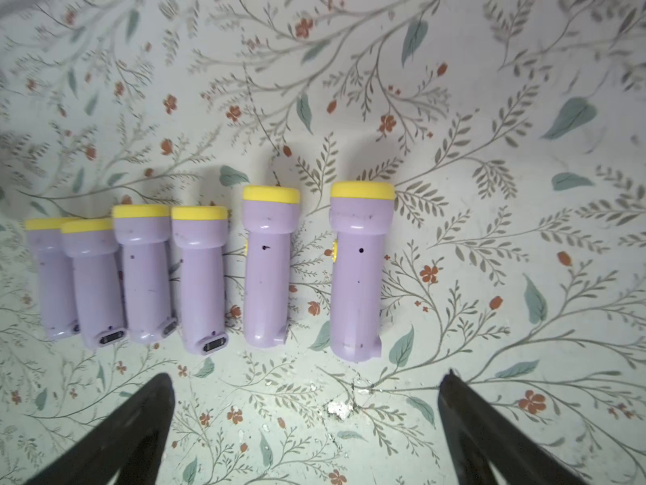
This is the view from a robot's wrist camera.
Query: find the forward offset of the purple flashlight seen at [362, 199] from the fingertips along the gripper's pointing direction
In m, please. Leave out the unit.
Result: 0.110
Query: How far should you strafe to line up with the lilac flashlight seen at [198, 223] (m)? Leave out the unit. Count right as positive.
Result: -0.090
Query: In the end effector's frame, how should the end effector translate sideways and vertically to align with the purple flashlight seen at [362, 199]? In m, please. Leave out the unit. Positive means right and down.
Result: (0.036, -0.028)
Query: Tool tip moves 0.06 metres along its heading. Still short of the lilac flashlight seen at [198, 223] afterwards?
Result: Yes
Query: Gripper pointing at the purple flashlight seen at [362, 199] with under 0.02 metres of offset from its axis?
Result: No
